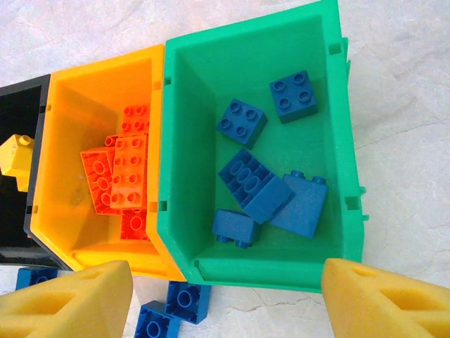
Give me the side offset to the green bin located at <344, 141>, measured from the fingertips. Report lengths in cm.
Estimate: 6.4 centimetres to the right.

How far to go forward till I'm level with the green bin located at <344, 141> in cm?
7.2 centimetres along the approach axis.

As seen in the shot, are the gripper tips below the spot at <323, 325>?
No.

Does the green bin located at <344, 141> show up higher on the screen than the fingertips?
Yes.

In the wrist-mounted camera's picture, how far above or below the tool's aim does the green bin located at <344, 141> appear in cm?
About 2.0 centimetres up.

